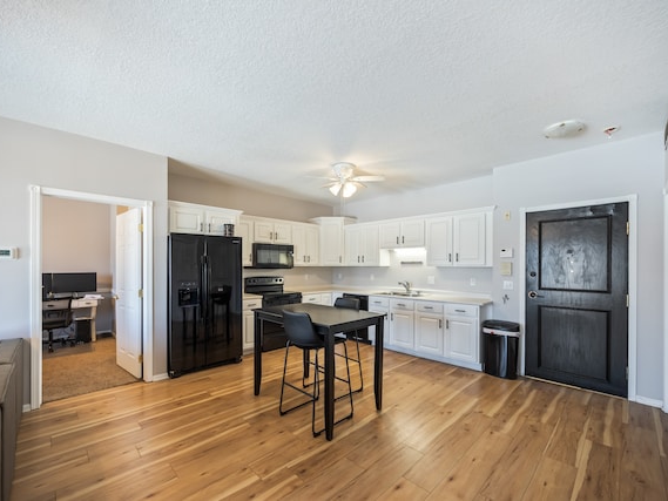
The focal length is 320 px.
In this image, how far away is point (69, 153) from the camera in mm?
3250

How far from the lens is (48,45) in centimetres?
196

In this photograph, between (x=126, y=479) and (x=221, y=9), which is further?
(x=126, y=479)

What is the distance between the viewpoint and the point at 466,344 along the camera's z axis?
4093 millimetres

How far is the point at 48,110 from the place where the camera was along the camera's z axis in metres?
2.79

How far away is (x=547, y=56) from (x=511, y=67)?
0.20 m

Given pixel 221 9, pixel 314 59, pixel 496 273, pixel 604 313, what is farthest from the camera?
pixel 496 273

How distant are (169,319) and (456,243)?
3.87 meters

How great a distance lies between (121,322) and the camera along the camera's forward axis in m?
4.25

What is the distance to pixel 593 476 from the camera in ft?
6.72

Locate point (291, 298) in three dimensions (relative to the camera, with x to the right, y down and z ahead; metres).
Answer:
(-0.67, 0.77, 5.21)

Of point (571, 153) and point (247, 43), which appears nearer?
point (247, 43)

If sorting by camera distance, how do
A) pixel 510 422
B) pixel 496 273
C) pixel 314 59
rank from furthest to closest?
pixel 496 273, pixel 510 422, pixel 314 59

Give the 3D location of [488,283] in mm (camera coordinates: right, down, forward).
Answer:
(2228, 472, 4586)

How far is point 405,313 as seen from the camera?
4.76m

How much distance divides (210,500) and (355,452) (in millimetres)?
980

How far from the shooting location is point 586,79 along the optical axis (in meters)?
2.23

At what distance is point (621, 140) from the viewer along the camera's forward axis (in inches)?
126

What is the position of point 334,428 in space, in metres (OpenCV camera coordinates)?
(0.00, 1.44, 2.61)

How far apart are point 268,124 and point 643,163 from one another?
3.67 meters

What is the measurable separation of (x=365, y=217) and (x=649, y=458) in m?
4.90

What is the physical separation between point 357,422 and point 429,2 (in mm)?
2958

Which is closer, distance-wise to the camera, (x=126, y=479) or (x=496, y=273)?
(x=126, y=479)
